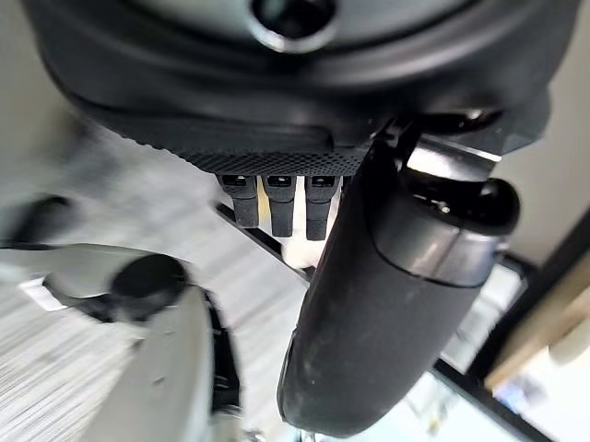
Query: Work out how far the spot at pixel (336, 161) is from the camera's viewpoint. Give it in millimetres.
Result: roughly 81 millimetres
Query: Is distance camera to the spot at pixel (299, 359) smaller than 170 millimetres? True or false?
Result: true
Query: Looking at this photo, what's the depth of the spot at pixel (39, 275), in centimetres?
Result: roughly 38.7 centimetres
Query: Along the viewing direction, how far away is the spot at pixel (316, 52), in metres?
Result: roughly 0.043 metres
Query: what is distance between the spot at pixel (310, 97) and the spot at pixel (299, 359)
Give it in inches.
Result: roughly 3.0 inches
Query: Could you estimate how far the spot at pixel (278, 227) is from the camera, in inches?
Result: roughly 7.8 inches
